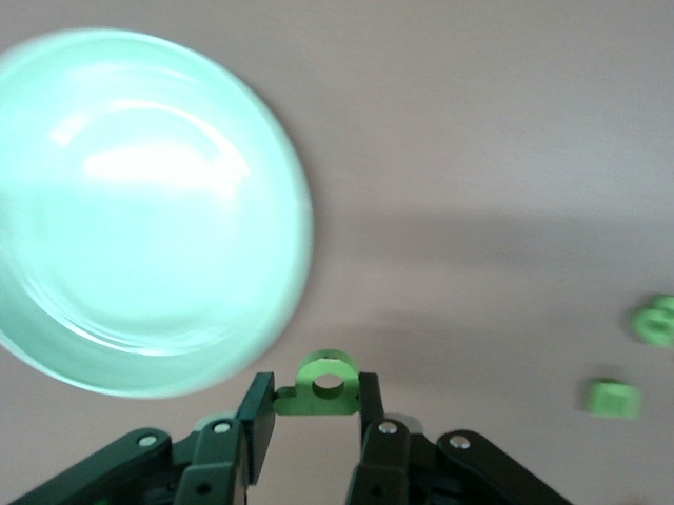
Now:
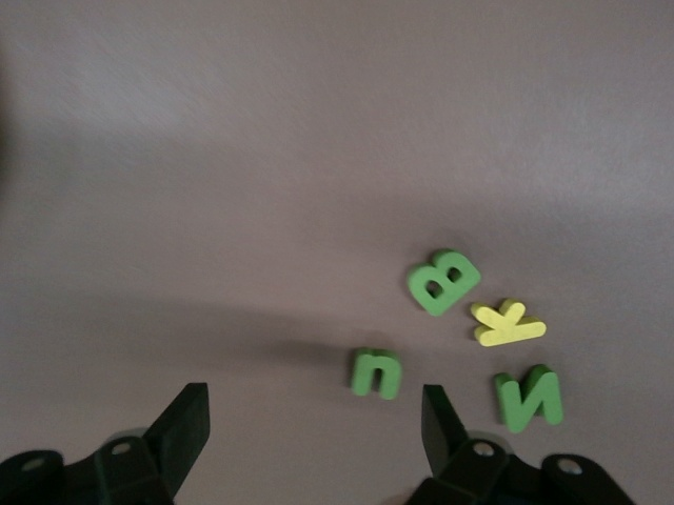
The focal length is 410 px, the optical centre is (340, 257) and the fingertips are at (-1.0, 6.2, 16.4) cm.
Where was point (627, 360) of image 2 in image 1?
out of view
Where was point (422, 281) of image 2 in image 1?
[646, 321]
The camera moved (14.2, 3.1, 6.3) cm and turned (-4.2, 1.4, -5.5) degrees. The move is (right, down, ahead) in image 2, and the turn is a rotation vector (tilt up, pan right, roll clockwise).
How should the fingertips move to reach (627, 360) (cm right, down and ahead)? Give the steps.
Match in image 1: out of view, so can't triangulate
Depth ≈ 21.6 cm
Right of the camera ≈ 15.3 cm
Down from the camera ≈ 5.5 cm
From the fingertips = (right, down, depth) − fingertips = (15.3, 5.5, 21.6) − (-1.0, 6.2, 16.4) = (16.3, -0.7, 5.2) cm
If I closed now, would that point be between the fingertips? no
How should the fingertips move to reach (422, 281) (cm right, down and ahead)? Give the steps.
Match in image 1: (646, 321)
Lens distortion: small
With the camera's turn undone = (646, 321) rotated by (4.2, -1.4, 5.5) degrees = (622, 317)
Disparity in x = 622 − 422 = 200 px
Pixels from centre = 622 − 340 = 282 px
Depth = (focal length × move right − pixels from centre × move ahead) ÷ disparity = (410 × 14.2 − 282 × 6.3) ÷ 200 = (5822 − 1776.6) ÷ 200 = 4045.4 ÷ 200 = 20.2 cm
Right of the camera = (x − centre x) × depth ÷ focal length = (422 − 340) × 20.2 ÷ 410 = 4.0 cm
Down from the camera = (y − centre y) × depth ÷ focal length = (281 − 257) × 20.2 ÷ 410 = 1.2 cm
From the fingertips = (right, down, depth) − fingertips = (4.0, 1.2, 20.2) − (-1.0, 6.2, 16.4) = (5.0, -5.0, 3.8) cm
If I closed now, would that point be between the fingertips? no
